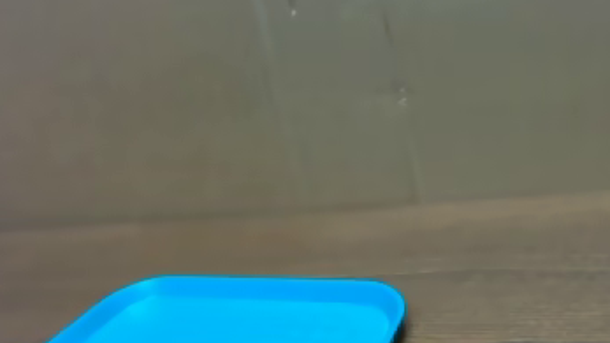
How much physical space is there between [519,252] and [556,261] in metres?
0.04

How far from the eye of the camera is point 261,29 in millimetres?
642

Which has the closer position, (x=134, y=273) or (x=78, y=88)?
(x=134, y=273)

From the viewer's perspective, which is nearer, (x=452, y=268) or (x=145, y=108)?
(x=452, y=268)

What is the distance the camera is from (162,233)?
740mm

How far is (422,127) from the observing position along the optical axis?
0.61 metres

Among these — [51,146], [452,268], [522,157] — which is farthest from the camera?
[51,146]

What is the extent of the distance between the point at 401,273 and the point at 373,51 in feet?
0.78

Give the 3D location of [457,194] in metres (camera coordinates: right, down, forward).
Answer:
(0.170, 0.025, 0.617)

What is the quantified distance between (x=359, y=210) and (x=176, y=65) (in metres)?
0.27

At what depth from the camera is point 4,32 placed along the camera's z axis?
2.548 feet

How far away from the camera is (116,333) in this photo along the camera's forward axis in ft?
1.70

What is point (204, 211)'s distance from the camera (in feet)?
2.49

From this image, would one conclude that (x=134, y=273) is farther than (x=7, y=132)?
No

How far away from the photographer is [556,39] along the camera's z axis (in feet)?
1.73

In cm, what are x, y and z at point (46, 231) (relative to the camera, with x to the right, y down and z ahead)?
(-35.4, 8.6, 85.0)

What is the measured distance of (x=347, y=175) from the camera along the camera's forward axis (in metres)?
0.66

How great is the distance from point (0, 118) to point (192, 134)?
288 millimetres

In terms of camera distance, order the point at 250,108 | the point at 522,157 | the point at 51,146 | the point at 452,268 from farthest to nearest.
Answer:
the point at 51,146
the point at 250,108
the point at 522,157
the point at 452,268

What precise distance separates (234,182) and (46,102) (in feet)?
0.88

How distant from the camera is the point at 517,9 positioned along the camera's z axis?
533 millimetres

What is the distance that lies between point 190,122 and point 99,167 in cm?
16.4

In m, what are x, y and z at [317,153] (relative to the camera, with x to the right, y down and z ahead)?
(0.017, -0.019, 0.668)
